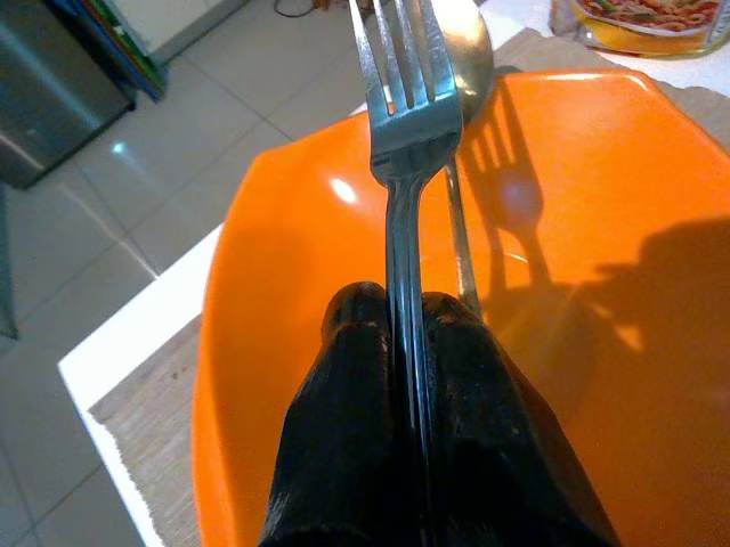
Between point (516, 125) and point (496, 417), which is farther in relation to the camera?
point (516, 125)

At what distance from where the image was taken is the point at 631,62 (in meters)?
0.24

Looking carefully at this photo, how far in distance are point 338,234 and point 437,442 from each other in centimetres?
13.6

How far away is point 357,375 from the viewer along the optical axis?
0.07m

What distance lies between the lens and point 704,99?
21.8 cm

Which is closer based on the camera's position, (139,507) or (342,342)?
(342,342)

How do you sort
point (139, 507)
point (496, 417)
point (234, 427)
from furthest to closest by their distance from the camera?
point (139, 507), point (234, 427), point (496, 417)

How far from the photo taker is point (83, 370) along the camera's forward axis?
0.805ft

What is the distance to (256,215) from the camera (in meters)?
0.18

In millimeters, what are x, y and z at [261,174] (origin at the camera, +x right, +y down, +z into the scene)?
(-41, -36, 181)

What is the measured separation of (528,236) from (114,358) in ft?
0.70

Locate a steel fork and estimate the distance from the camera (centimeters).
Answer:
[399, 103], 11.8 centimeters

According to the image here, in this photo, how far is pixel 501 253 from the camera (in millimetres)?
187

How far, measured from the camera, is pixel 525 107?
0.17m

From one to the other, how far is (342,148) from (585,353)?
0.12 m

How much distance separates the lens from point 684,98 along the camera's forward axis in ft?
0.72

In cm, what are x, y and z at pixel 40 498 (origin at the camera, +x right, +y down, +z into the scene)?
(-64.7, 45.9, 92.0)
